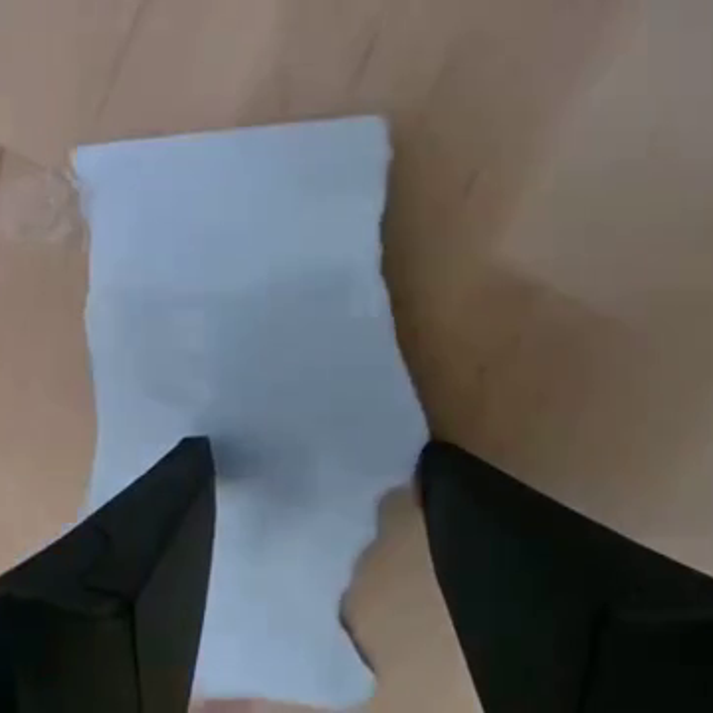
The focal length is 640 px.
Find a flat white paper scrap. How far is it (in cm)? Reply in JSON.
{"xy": [250, 377], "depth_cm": 10.7}
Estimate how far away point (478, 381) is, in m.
0.102
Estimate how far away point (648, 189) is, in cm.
9.2
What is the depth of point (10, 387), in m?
0.114
